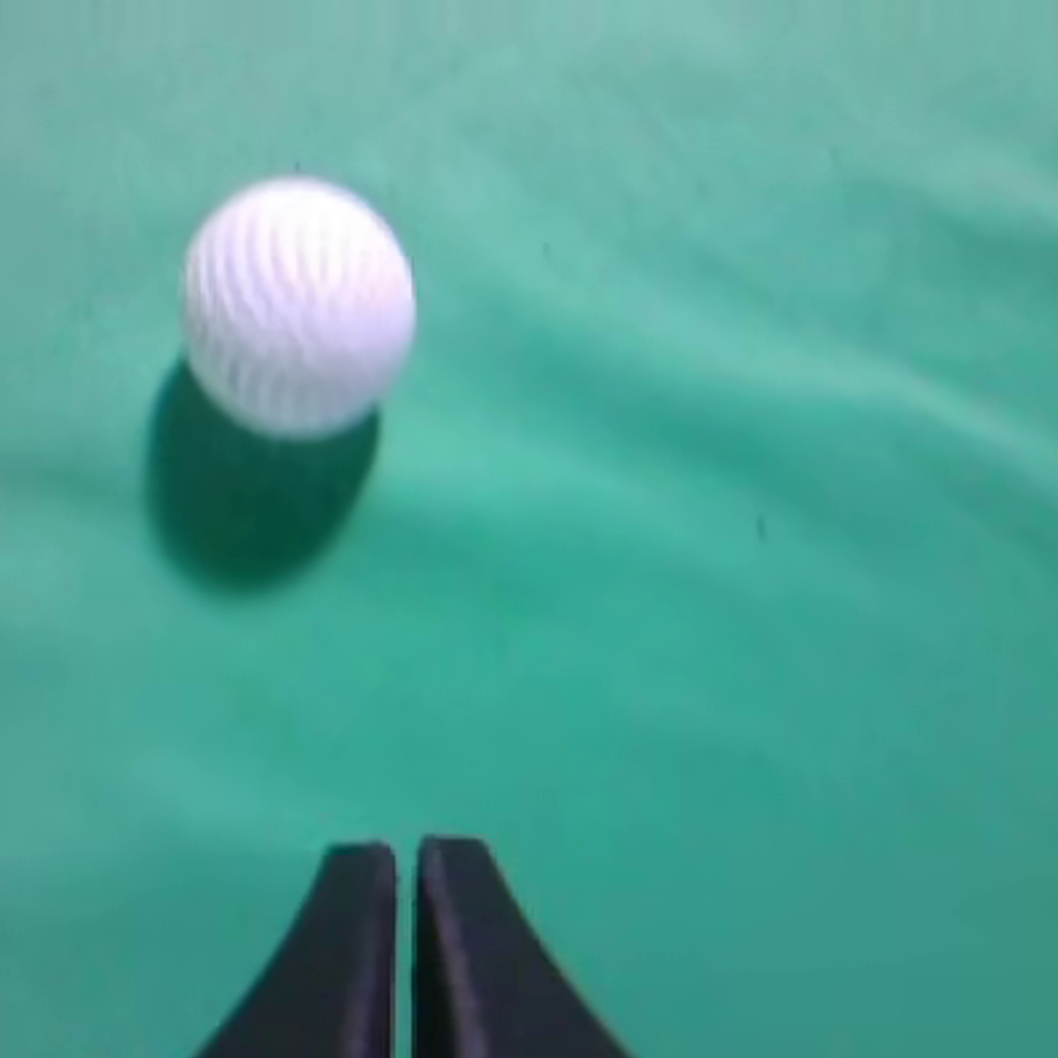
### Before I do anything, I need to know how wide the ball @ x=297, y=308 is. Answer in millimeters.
A grasp on the ball @ x=297, y=308 requires a jaw opening of about 37mm.

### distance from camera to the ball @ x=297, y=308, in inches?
The ball @ x=297, y=308 lies at roughly 8.2in from the camera.

